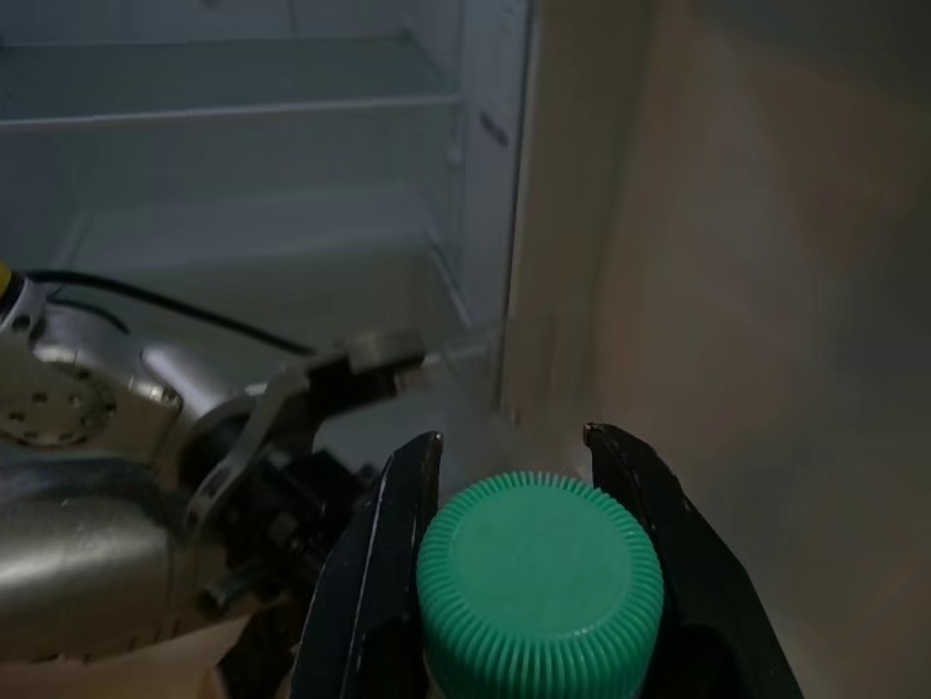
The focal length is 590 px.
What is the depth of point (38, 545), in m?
0.24
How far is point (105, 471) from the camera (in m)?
0.27
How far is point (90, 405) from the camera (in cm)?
24.8
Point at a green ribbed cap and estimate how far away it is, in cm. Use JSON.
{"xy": [541, 578], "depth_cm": 6.7}
